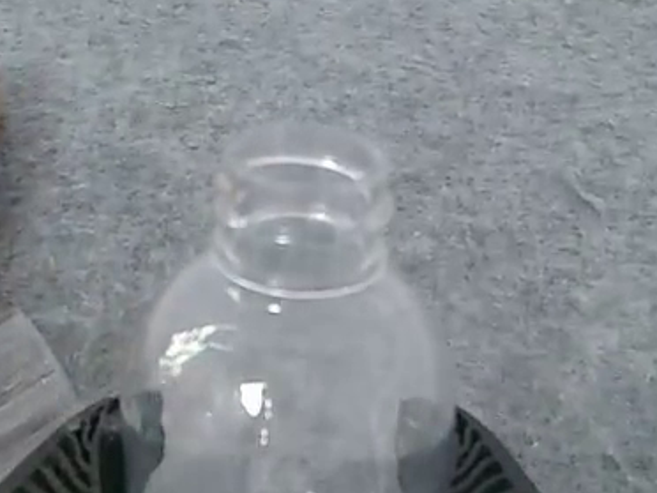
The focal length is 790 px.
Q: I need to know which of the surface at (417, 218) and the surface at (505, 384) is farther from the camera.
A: the surface at (417, 218)
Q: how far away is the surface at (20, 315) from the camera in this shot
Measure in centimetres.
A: 29.7 centimetres
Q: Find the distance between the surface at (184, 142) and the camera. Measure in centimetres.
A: 37.2 centimetres
